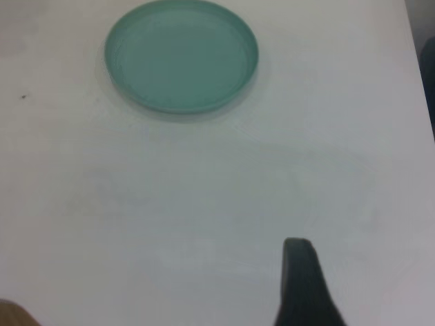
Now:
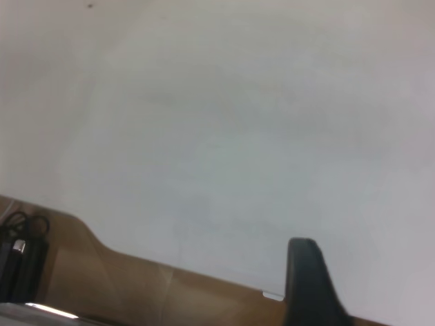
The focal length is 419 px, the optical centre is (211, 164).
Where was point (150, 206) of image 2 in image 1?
[94, 277]
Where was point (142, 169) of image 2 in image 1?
[83, 240]
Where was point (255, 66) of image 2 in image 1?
[188, 131]
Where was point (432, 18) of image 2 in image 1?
[337, 78]
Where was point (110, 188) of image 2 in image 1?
[49, 264]
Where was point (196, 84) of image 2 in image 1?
[133, 153]
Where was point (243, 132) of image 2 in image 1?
[183, 191]
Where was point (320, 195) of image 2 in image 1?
[265, 241]
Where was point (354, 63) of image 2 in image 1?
[277, 120]
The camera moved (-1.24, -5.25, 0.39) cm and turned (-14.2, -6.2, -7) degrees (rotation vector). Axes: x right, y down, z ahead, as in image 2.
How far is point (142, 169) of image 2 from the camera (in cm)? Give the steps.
Same point in image 1: (83, 240)
Lens distortion: small
Without the rotation = (83, 240) rotated by (14.2, 6.2, 7) degrees = (131, 122)
Shift in y = 122 - 169 = -47 px
Pixels from centre = 122 - 164 = -42 px
Depth = (focal length * move down - pixels from centre * move ahead) / shift = (419 * (-5.25) - (-42) * 0.39) / (-47) = (-2199.75 - (-16.38)) / (-47) = -2183.37 / (-47) = 46.5 cm
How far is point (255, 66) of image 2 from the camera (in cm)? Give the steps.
Same point in image 1: (188, 131)
Lens distortion: small
Without the rotation = (188, 131) rotated by (14.2, 6.2, 7) degrees = (245, 22)
Shift in y = 22 - 66 = -44 px
Pixels from centre = 22 - 164 = -142 px
Depth = (focal length * move down - pixels from centre * move ahead) / shift = (419 * (-5.25) - (-142) * 0.39) / (-44) = (-2199.75 - (-55.38)) / (-44) = -2144.37 / (-44) = 48.7 cm
